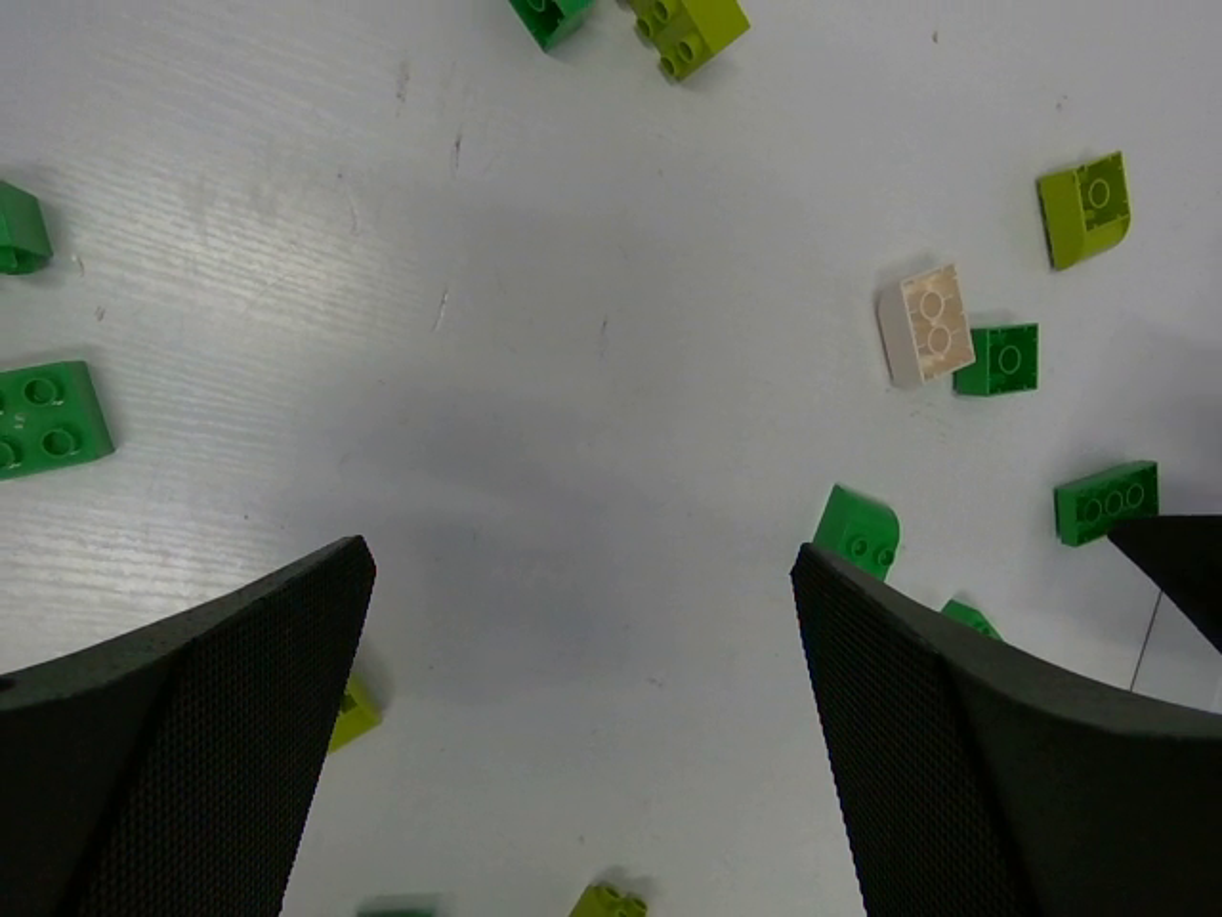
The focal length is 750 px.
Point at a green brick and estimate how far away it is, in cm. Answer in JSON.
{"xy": [52, 425], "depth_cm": 22.8}
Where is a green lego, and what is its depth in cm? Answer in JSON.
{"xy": [1083, 201], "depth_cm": 35.1}
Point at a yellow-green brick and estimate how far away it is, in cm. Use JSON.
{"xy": [690, 33], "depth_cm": 26.7}
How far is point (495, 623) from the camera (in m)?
0.301
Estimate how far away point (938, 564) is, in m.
0.374
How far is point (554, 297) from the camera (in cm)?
29.0
